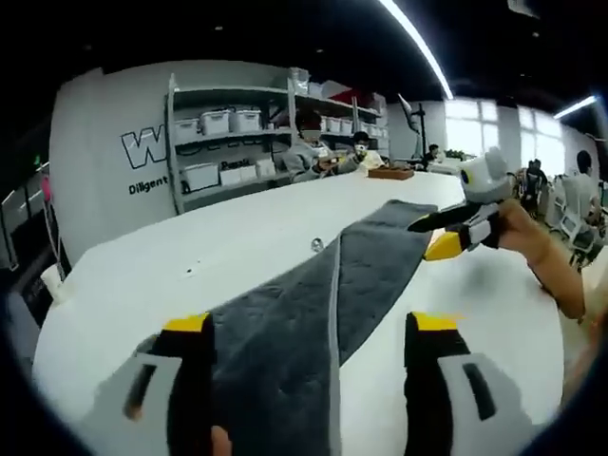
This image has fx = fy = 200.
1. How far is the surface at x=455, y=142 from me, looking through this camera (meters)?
Approximately 3.747 meters.
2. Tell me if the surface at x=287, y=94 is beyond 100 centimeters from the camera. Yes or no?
Yes.
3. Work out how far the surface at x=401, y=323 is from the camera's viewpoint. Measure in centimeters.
Roughly 19.0 centimeters.
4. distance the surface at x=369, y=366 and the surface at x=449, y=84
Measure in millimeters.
Around 5639 millimeters.
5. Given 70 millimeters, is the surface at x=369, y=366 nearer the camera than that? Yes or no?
No.
